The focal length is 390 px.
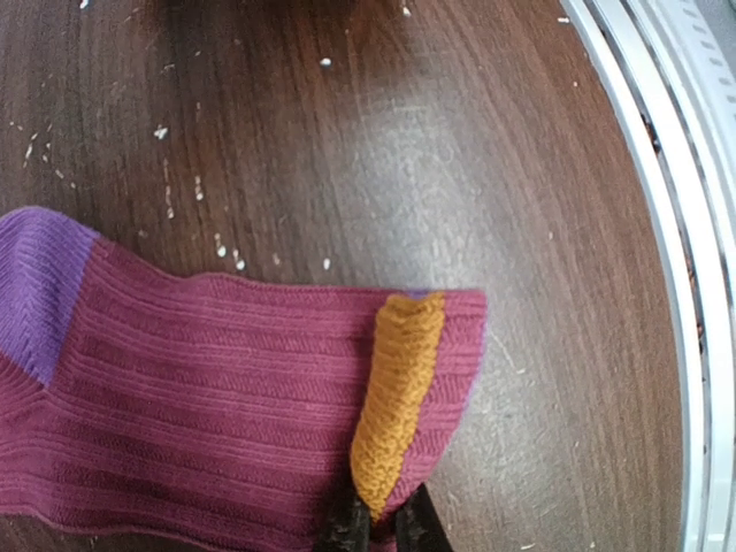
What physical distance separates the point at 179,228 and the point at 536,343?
10.6cm

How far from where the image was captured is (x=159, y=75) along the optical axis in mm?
92

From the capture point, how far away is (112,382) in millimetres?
81

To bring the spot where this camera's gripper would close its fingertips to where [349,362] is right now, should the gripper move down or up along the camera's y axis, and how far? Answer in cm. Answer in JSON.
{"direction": "up", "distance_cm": 3.5}

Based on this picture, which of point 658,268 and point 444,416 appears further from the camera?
point 658,268

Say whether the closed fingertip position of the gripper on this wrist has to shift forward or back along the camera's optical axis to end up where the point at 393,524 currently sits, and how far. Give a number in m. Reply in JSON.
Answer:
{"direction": "back", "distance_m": 0.024}

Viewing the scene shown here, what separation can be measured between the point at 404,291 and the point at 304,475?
2.14 inches

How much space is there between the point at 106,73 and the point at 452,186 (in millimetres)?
115

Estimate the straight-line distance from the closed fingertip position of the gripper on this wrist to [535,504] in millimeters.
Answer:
56

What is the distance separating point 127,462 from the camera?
0.081 m

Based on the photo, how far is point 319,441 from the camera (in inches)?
3.50

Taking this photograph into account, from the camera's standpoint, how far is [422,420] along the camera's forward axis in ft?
0.244

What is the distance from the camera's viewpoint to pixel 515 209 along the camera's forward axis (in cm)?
10.9

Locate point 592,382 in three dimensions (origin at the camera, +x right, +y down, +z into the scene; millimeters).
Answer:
(71, 31, 112)

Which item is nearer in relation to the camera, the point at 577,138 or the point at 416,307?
the point at 416,307

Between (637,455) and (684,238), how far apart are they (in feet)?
0.290

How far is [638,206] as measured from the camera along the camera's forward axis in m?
0.119

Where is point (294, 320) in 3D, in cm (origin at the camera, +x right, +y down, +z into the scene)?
(-2.0, 0.8, 9.1)

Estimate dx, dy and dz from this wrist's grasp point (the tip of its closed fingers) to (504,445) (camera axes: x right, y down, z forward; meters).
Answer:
(0.037, -0.006, 0.013)

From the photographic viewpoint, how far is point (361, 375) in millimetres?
92

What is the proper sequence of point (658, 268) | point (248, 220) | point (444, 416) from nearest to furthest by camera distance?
point (444, 416) → point (248, 220) → point (658, 268)

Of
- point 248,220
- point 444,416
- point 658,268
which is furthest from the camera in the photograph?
point 658,268

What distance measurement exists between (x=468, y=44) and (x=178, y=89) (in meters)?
0.093

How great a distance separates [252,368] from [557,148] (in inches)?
4.46

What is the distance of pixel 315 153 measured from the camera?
0.326 ft

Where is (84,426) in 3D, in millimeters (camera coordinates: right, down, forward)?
(-78, 37, 78)

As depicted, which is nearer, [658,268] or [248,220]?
[248,220]
